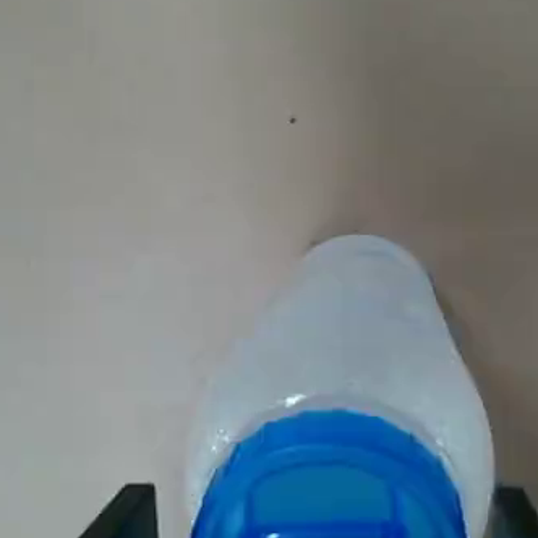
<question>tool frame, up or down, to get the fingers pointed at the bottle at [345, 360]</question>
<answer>In the gripper frame, pointing straight at the bottle at [345, 360] requires the gripper to move up.</answer>
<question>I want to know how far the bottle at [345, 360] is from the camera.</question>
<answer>Maybe 162 mm.</answer>
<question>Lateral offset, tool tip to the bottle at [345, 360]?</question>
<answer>For the bottle at [345, 360]: 4 mm to the right.</answer>
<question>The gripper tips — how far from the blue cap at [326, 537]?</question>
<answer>34 mm from the fingertips.</answer>
